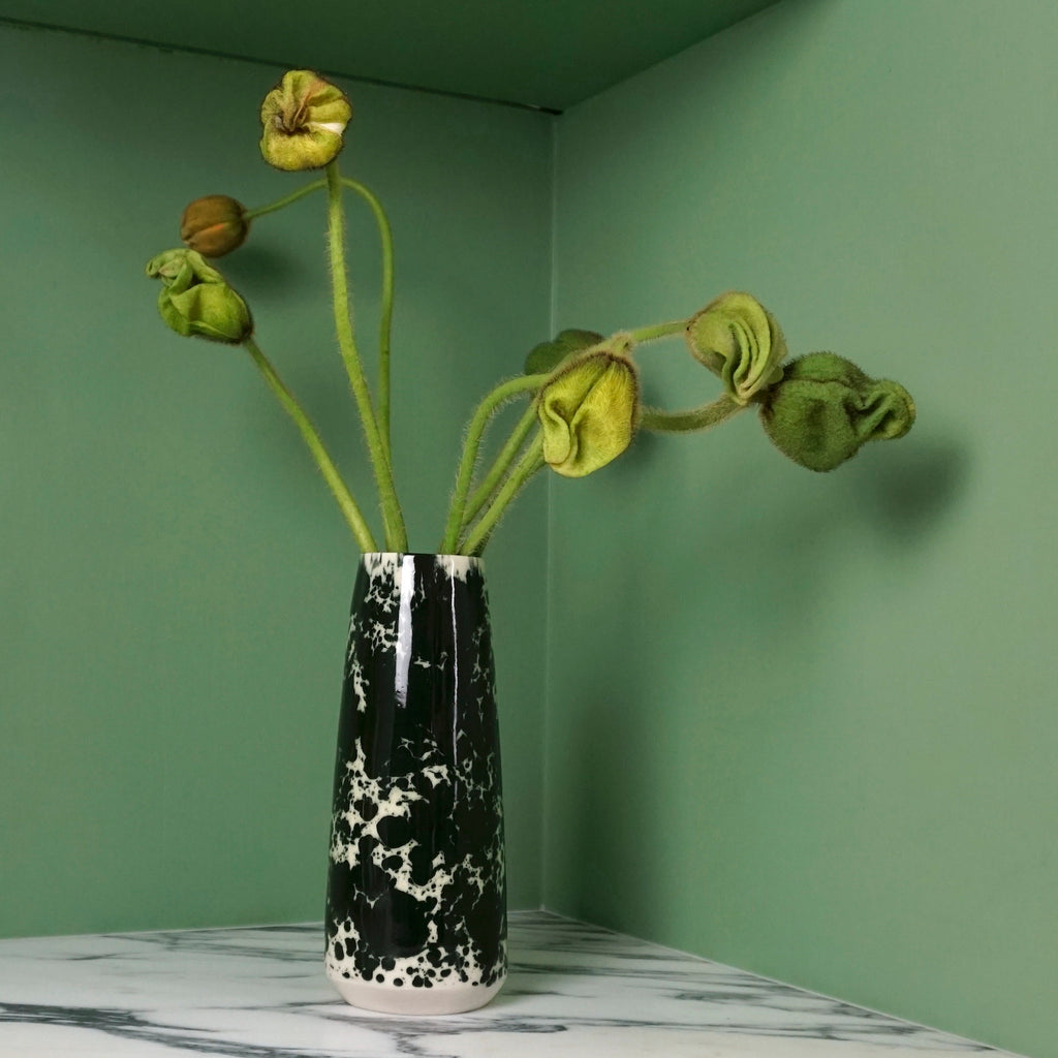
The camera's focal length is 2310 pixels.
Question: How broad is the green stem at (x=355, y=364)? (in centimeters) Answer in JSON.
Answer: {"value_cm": 0.7}

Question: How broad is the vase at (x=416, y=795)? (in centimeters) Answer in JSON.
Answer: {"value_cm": 7.1}

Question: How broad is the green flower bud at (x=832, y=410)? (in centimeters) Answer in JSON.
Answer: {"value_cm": 4.9}

